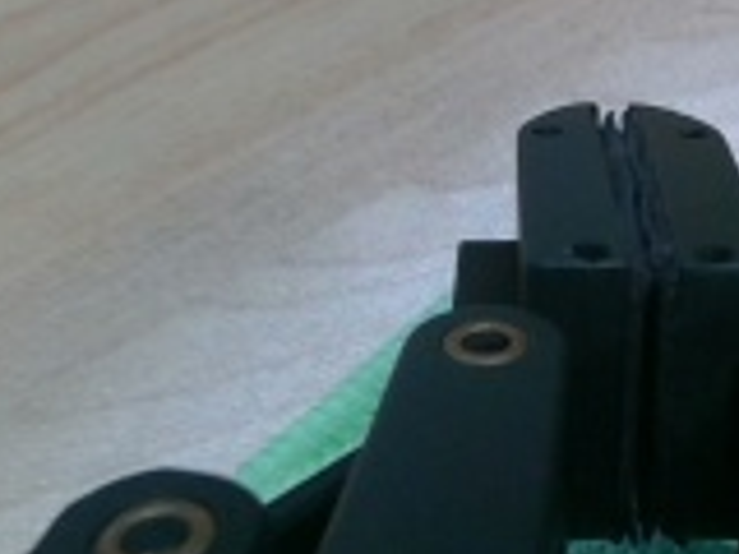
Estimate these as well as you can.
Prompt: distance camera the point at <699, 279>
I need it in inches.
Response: ~3.2 in.

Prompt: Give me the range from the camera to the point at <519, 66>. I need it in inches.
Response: ~6.5 in.

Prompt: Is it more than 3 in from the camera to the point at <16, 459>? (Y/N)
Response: Y.

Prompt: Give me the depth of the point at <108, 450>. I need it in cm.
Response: ~14.6 cm.

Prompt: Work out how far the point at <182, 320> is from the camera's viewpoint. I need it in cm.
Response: ~15.2 cm.

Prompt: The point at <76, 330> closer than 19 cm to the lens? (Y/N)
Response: Y.

